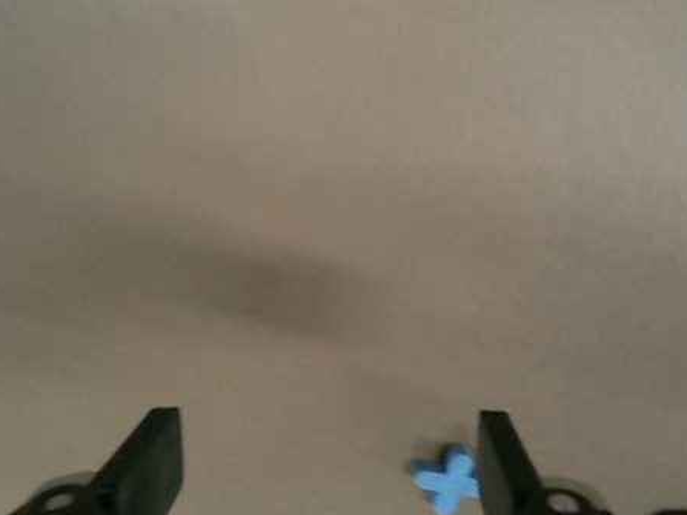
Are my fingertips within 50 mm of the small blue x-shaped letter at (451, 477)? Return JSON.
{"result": false}
